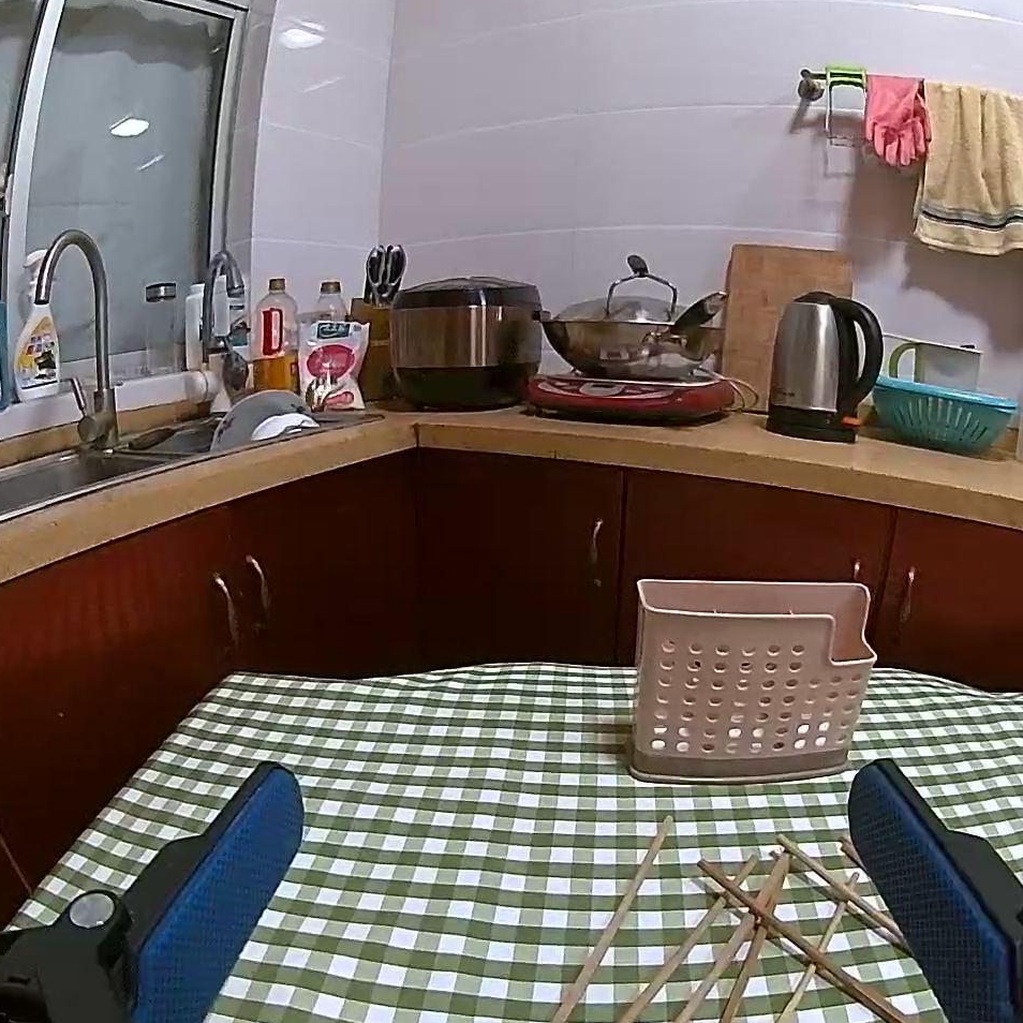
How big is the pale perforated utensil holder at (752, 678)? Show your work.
Physical size ≈ 15.6 cm
Edge pixels: (752, 780), (754, 583)
Size in the image = √((754 - 752)² + (780 - 583)²) = 197 px
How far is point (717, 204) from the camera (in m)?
1.22
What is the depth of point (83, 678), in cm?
54.1
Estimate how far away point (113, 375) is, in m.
1.07
